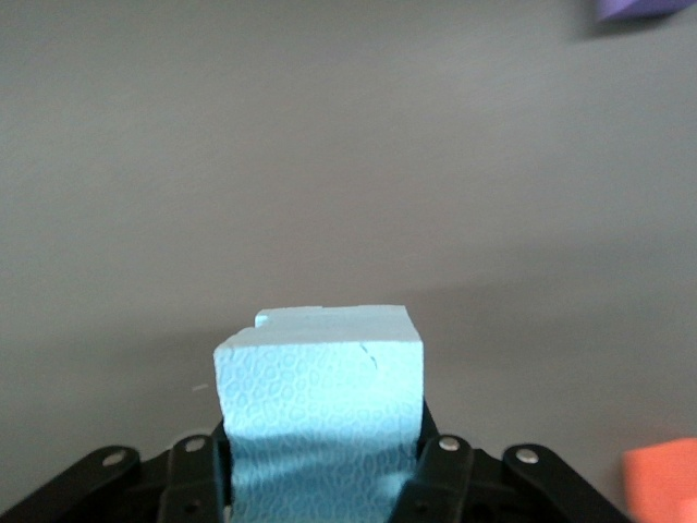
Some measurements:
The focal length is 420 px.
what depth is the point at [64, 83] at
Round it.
It's roughly 28 centimetres from the lens.
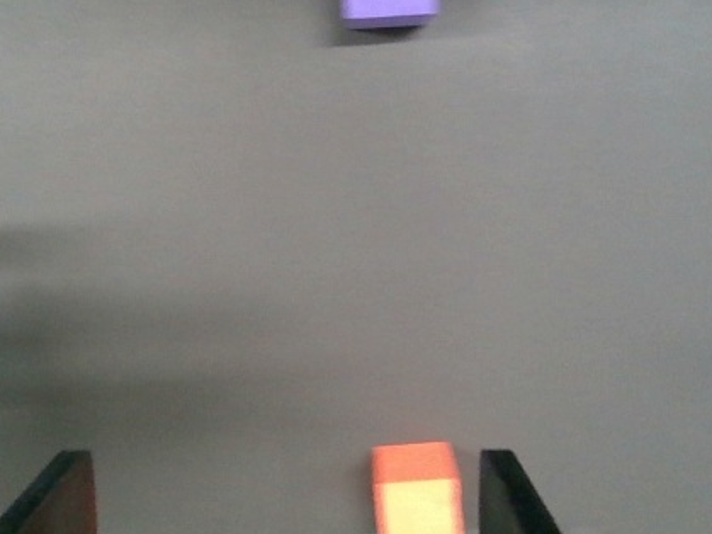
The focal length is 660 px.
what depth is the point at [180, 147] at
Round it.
It's roughly 53 centimetres from the lens.
